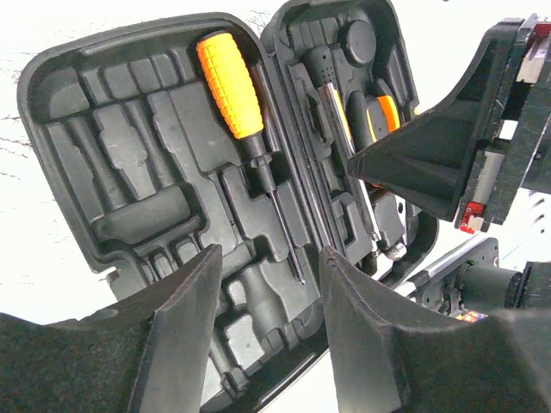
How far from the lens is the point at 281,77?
0.23 meters

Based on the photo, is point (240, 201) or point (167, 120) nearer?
point (167, 120)

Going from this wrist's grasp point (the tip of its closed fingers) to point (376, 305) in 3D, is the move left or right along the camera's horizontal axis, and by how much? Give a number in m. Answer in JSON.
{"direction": "right", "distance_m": 0.028}

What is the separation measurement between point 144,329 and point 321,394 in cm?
29.9

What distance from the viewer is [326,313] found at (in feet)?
0.44

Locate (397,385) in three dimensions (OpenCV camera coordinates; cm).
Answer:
(2.2, 3.2, 6.1)

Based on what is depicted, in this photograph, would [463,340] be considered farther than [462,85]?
No

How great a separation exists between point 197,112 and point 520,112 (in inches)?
6.77

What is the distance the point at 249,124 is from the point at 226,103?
0.02 m

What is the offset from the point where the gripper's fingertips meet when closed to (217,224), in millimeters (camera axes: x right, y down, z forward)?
(-34, -10, 64)

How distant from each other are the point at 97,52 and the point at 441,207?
205 mm

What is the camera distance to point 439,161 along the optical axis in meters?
0.19

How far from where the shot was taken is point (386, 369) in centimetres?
6.3

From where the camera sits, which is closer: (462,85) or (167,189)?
(462,85)

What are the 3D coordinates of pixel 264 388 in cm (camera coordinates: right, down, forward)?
(-0.9, 13.1, 24.6)

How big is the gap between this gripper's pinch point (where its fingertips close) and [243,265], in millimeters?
102

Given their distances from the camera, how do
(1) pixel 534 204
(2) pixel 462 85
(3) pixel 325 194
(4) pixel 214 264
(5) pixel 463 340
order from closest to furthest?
(5) pixel 463 340, (4) pixel 214 264, (2) pixel 462 85, (3) pixel 325 194, (1) pixel 534 204

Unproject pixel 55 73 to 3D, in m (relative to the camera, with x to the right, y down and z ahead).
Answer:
(-0.111, -0.069, 0.165)

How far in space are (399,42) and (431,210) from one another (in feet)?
0.57

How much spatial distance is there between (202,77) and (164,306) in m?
0.17

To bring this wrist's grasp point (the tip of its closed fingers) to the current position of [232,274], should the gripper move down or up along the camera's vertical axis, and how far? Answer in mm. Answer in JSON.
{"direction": "down", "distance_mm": 27}

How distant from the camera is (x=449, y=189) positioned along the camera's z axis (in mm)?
193

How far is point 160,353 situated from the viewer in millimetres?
74

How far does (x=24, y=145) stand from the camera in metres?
0.17

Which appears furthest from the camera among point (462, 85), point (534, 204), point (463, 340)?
point (534, 204)

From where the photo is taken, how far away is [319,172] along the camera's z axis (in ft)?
0.82

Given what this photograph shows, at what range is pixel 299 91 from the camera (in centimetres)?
24.8
